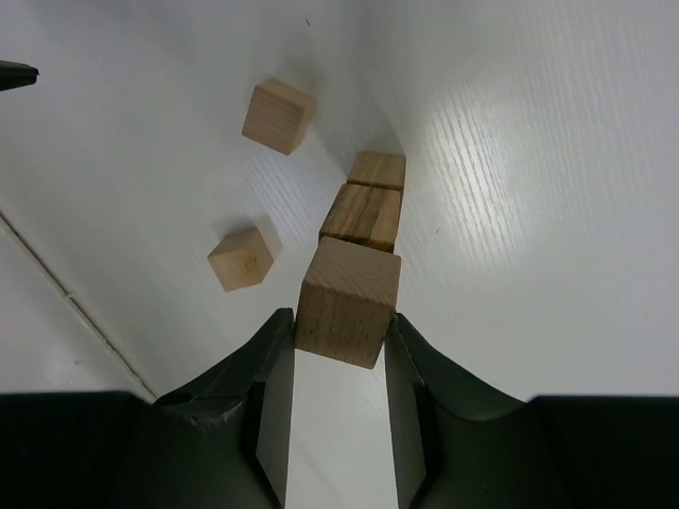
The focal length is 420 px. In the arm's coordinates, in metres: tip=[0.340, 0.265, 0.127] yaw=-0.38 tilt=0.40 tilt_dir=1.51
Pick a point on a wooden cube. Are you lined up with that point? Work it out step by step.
Wooden cube: pixel (350, 285)
Where the gripper would land: (339, 320)
Offset right in the picture ≈ 0.005 m
Offset up in the picture ≈ 0.020 m
Picture right, in the arm's axes = (cos(yaw), sin(yaw)) = (cos(-0.38), sin(-0.38)) = (0.929, -0.371)
Picture up, in the arm's axes = (-sin(yaw), cos(yaw)) = (0.371, 0.929)
Move = offset right · picture right + offset up · picture up = 0.005 · (0.929, -0.371) + 0.020 · (0.371, 0.929) = (0.012, 0.017) m
Goal = tip + move = (0.340, 0.265) + (0.012, 0.017) = (0.352, 0.282) m
Length of the move = √(0.012² + 0.017²) = 0.021 m
Lined up (within 0.02 m)? 0.021 ≥ 0.02, so no
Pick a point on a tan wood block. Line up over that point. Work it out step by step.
Tan wood block: pixel (241, 260)
Where the gripper would land: (339, 320)
Offset right in the picture ≈ -0.083 m
Offset up in the picture ≈ -0.041 m (as if seen from straight overhead; perspective puts the point's pixel above the landing spot)
Picture right, in the arm's axes = (cos(yaw), sin(yaw)) = (cos(-0.38), sin(-0.38)) = (0.929, -0.371)
Picture up, in the arm's axes = (-sin(yaw), cos(yaw)) = (0.371, 0.929)
Move = offset right · picture right + offset up · picture up = -0.083 · (0.929, -0.371) + (-0.041) · (0.371, 0.929) = (-0.092, -0.007) m
Goal = tip + move = (0.340, 0.265) + (-0.092, -0.007) = (0.248, 0.258) m
Length of the move = √((-0.092)² + (-0.007)²) = 0.092 m
Lined up already (within 0.02 m)? 0.092 ≥ 0.02, so no
